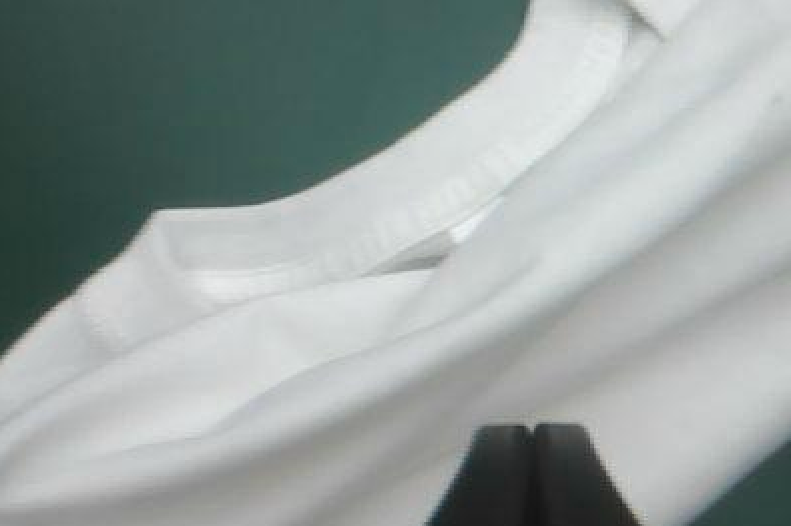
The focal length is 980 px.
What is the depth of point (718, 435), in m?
0.26
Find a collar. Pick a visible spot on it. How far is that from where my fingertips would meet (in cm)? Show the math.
Where the fingertips would meet: at (540, 494), depth ≈ 12.0 cm
Collar: at (395, 218), depth ≈ 25.5 cm
Forward = object depth − fingertip depth = 25.5 − 12.0 = 13.5 cm
Right of the fingertips ≈ -3.6 cm
Down from the fingertips ≈ -3.6 cm
Total distance = √(forward² + right² + down²) = √(13.5² + (-3.6)² + (-3.6)²) = 14.4 cm
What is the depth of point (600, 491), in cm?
9.7
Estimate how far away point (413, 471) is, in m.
0.24
